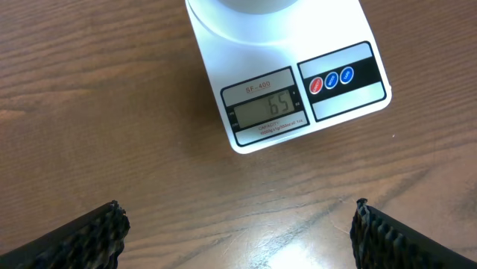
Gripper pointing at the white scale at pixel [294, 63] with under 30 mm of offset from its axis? no
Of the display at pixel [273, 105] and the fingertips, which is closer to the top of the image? the display at pixel [273, 105]
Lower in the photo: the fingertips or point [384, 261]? point [384, 261]
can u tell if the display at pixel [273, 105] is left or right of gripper right
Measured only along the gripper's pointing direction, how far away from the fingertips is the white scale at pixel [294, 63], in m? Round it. 0.15 m
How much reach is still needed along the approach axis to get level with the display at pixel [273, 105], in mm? 136 mm
